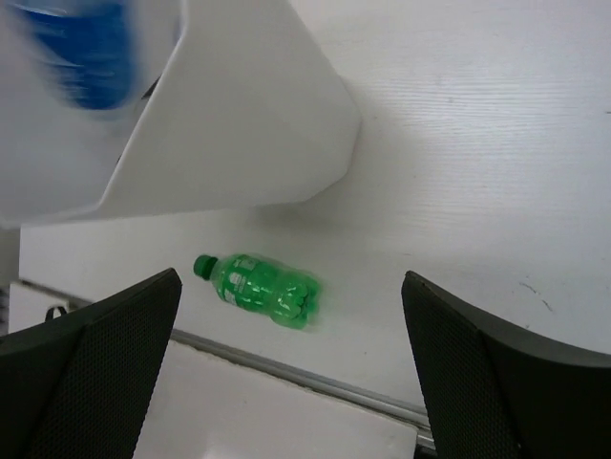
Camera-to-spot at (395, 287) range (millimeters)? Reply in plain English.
The camera is 395 millimeters from the spot at (395, 287).
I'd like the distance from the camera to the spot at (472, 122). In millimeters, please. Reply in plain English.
Maybe 355 millimeters.
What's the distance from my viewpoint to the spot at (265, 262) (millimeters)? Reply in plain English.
About 434 millimeters.
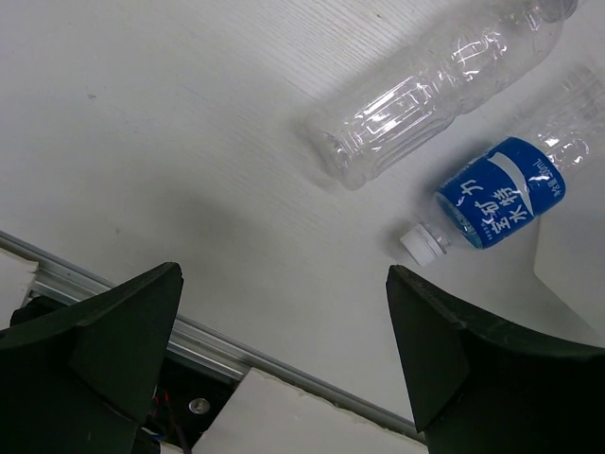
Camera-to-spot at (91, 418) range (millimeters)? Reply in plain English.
The camera is 87 millimeters from the spot at (91, 418).
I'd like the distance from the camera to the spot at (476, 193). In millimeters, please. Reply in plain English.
Maybe 265 millimeters.
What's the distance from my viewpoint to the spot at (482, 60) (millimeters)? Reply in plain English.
About 284 millimeters.
